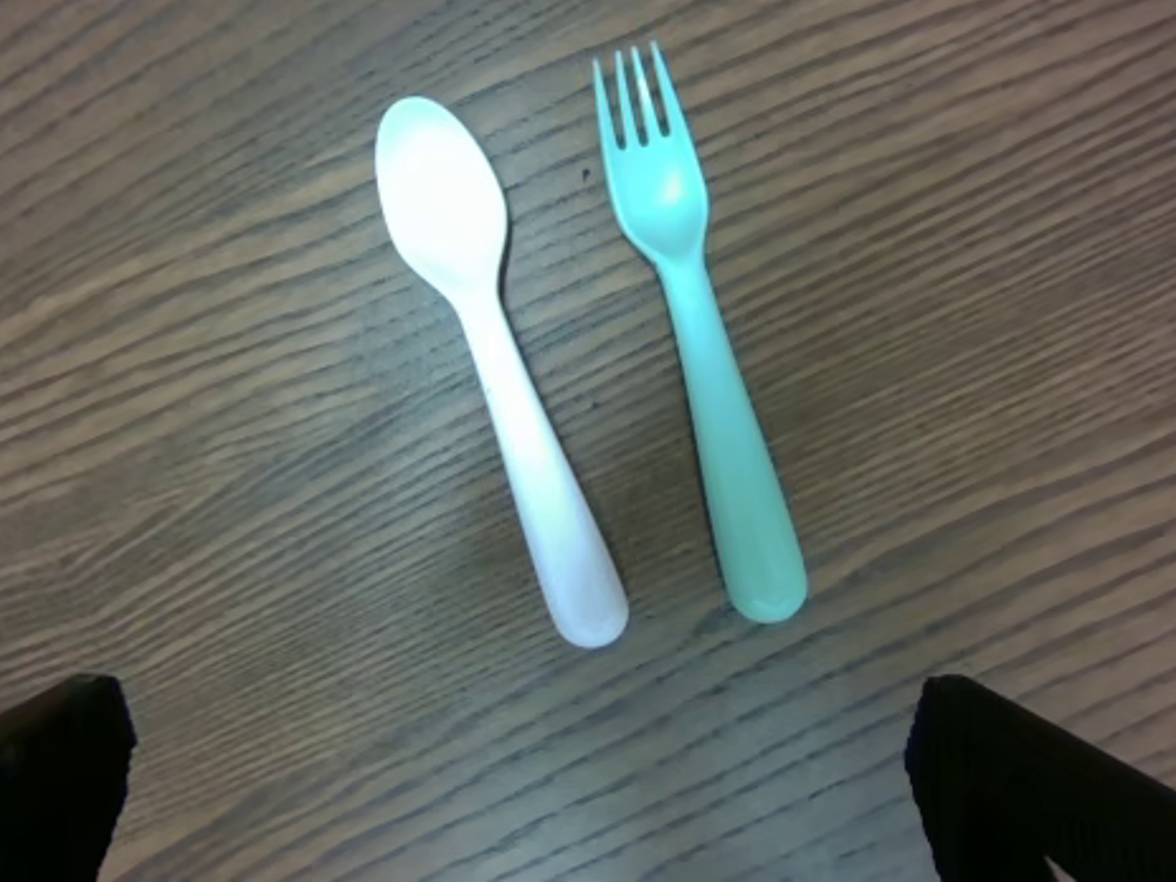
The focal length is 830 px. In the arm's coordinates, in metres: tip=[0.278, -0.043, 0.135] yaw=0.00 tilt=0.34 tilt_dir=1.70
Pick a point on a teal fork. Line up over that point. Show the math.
Teal fork: pixel (652, 163)
Spot straight below the gripper: (532, 501)
Error right in the picture ≈ 0.031 m
Error up in the picture ≈ 0.093 m
Picture right, in the arm's axes = (cos(yaw), sin(yaw)) = (cos(0.00), sin(0.00)) = (1.000, 0.000)
Picture up, in the arm's axes = (-sin(yaw), cos(yaw)) = (0.000, 1.000)
Move = error right × picture right + error up × picture up = 0.031 × (1.000, 0.000) + 0.093 × (0.000, 1.000) = (0.031, 0.093) m
Goal = tip + move = (0.278, -0.043) + (0.031, 0.093) = (0.309, 0.050) m
Distance to move = √(0.031² + 0.093²) = 0.098 m
Lined up before the move (within 0.02 m)? 0.098 ≥ 0.02, so no
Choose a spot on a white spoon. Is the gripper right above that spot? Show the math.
White spoon: pixel (439, 183)
Spot straight below the gripper: (532, 501)
Error right in the picture ≈ -0.026 m
Error up in the picture ≈ 0.088 m
Picture right, in the arm's axes = (cos(yaw), sin(yaw)) = (cos(0.00), sin(0.00)) = (1.000, 0.000)
Picture up, in the arm's axes = (-sin(yaw), cos(yaw)) = (0.000, 1.000)
Move = error right × picture right + error up × picture up = -0.026 × (1.000, 0.000) + 0.088 × (0.000, 1.000) = (-0.026, 0.088) m
Goal = tip + move = (0.278, -0.043) + (-0.026, 0.088) = (0.252, 0.045) m
Distance to move = √((-0.026)² + 0.088²) = 0.092 m
Lined up (within 0.02 m)? 0.092 ≥ 0.02, so no
